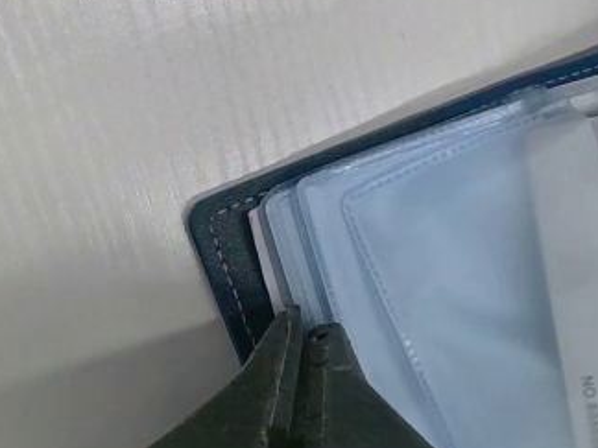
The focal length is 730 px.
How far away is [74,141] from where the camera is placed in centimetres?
13.1

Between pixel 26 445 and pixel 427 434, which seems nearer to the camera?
pixel 26 445

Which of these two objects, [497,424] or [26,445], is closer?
[26,445]

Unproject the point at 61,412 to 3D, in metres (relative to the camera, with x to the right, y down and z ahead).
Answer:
(-0.045, 0.036, 0.139)

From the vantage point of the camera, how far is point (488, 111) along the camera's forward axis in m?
0.154

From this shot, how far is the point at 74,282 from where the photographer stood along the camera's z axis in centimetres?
13.5

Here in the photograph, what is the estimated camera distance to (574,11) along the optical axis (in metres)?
0.170

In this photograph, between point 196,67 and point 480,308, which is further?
point 480,308

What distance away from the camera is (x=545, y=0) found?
6.52 inches

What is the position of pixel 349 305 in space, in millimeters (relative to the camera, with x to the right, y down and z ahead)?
(11, 17, 148)

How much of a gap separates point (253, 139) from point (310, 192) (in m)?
0.016

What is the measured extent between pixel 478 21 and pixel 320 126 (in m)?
0.045

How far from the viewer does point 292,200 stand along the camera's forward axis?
0.470 ft

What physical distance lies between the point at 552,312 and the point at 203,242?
77 millimetres

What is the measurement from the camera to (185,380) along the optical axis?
148 millimetres

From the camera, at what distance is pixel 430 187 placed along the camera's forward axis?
0.151 meters

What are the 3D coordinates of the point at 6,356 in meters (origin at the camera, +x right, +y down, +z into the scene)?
(-0.053, 0.024, 0.133)

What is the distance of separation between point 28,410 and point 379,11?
4.09 inches

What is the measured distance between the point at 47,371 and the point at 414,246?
7.6 centimetres

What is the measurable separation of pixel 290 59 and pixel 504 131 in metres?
0.048

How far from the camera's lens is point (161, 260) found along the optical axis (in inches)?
5.56
